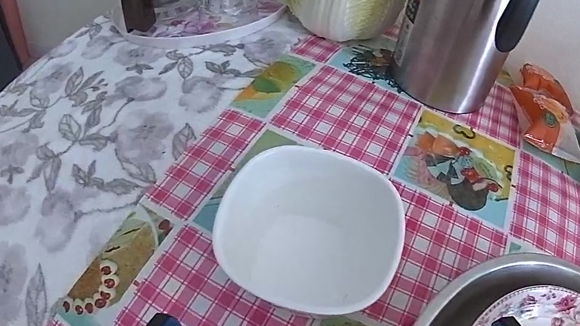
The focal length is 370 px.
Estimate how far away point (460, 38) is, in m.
0.322
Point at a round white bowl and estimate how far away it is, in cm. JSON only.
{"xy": [310, 226], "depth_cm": 28.0}
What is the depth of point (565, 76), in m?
0.460
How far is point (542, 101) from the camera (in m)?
0.367
